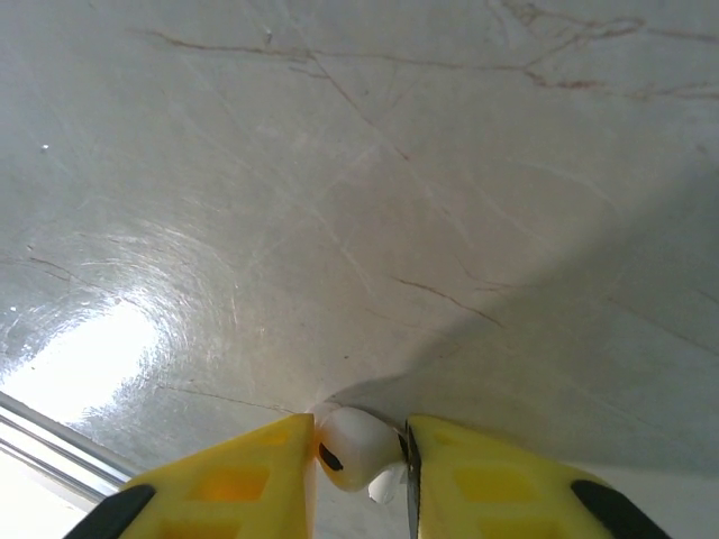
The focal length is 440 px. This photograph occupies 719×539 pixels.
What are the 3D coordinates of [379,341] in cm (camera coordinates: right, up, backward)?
(0.5, -1.3, -8.1)

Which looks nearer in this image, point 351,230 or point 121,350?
point 351,230

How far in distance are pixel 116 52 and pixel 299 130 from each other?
0.105 feet

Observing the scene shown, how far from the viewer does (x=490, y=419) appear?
0.082 meters

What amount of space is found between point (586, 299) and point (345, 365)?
0.046m

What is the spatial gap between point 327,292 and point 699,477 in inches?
2.71

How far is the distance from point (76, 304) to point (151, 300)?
0.029m

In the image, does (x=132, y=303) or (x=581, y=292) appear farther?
(x=132, y=303)

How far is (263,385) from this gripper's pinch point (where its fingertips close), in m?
0.027

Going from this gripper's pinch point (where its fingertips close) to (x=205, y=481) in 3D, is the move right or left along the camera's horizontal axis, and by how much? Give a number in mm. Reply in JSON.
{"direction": "left", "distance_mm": 24}

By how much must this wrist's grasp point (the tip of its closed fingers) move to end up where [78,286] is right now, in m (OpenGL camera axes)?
(-0.071, 0.031, -0.017)

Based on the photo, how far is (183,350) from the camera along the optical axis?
0.108 meters

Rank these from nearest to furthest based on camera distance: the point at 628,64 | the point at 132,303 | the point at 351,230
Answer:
the point at 628,64
the point at 351,230
the point at 132,303

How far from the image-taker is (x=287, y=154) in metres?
0.066

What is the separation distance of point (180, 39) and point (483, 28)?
0.042m

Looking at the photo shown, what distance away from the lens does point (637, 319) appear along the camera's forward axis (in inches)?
2.39

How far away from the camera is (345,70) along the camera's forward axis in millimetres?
56

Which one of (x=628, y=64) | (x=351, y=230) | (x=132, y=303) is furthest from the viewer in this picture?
(x=132, y=303)

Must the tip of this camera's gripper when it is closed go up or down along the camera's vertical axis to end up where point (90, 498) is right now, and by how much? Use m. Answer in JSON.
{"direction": "down", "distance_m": 0.078}

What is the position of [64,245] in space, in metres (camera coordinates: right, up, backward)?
(-0.067, 0.006, -0.102)

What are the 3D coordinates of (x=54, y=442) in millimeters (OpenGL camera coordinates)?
(-130, -75, -189)

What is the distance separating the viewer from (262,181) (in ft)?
0.232

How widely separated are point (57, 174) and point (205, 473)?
0.217 feet

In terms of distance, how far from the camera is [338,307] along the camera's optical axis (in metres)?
0.080

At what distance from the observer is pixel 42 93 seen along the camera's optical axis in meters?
0.078

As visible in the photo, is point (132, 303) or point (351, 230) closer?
point (351, 230)

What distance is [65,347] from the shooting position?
13.2 cm
